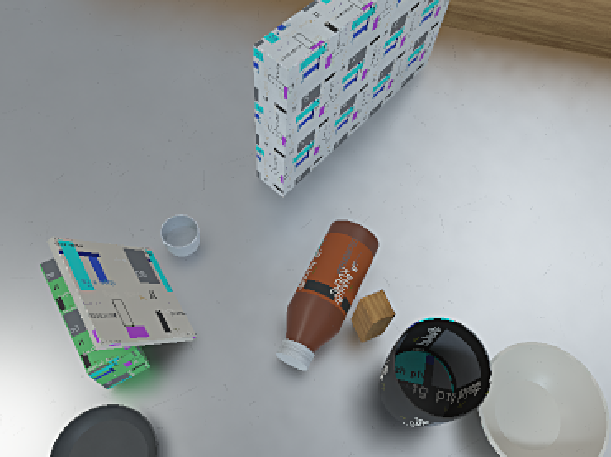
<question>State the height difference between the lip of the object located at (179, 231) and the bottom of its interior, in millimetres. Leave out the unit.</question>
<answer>19</answer>
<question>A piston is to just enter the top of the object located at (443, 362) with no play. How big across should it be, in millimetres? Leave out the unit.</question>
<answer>75</answer>
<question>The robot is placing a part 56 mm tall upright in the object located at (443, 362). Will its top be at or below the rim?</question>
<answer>yes</answer>
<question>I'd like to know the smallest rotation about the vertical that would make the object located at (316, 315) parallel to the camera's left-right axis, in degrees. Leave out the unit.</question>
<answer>64</answer>
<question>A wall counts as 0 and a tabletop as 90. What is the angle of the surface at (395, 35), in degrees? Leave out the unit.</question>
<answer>0</answer>
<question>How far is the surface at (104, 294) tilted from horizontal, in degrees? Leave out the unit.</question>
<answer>55</answer>
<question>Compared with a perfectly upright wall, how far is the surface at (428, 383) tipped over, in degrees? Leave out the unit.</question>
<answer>90</answer>
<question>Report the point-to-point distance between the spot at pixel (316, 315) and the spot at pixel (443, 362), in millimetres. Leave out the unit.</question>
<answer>129</answer>
